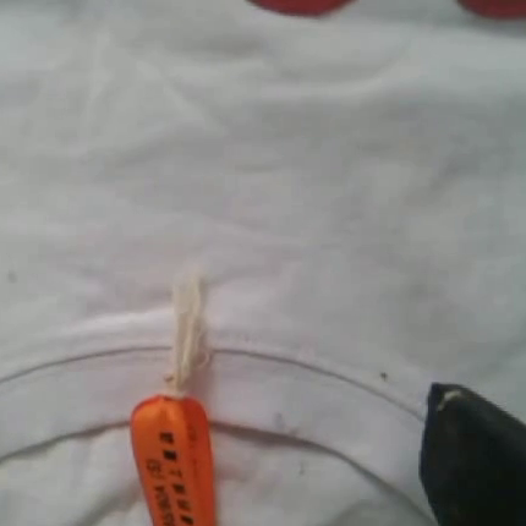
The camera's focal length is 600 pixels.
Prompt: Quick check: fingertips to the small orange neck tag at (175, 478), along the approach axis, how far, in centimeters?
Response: 0.5 centimeters

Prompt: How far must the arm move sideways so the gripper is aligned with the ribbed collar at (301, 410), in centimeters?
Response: Right by 2.3 centimeters

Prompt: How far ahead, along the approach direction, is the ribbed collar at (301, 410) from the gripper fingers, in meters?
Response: 0.024 meters

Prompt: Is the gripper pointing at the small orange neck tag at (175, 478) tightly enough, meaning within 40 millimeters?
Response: Yes

